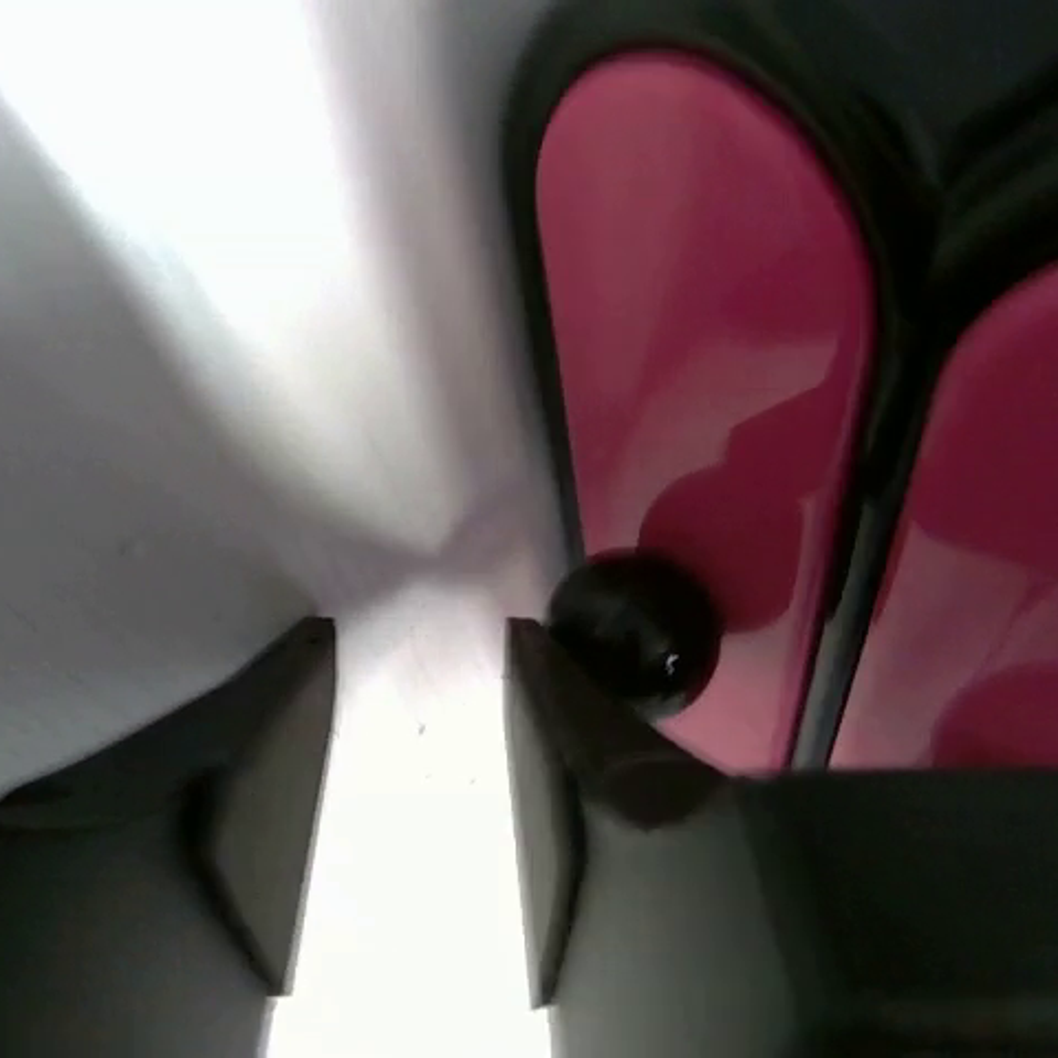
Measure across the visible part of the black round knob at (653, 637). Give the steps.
Actual size ≈ 2.5 cm
Edge pixels: (582, 567), (704, 688)
Apparent size = √((704 − 582)² + (688 − 567)²) = 172 px
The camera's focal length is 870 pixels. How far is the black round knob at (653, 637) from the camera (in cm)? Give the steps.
Distance = focal length × actual size ÷ apparent size = 870 × 2.5 ÷ 172 = 12.6 cm
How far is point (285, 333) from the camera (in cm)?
11.5
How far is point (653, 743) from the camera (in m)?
0.089
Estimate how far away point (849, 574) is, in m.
0.114
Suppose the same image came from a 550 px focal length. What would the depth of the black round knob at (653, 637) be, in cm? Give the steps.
Distance = focal length × actual size ÷ apparent size = 550 × 2.5 ÷ 172 = 8.0 cm
